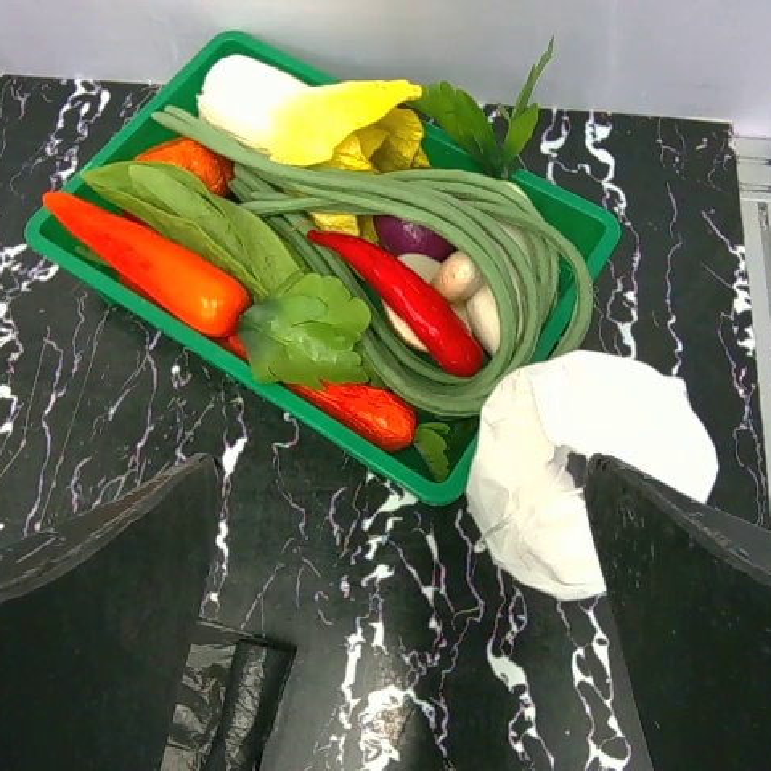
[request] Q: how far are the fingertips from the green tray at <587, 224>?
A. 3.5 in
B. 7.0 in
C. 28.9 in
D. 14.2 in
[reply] D
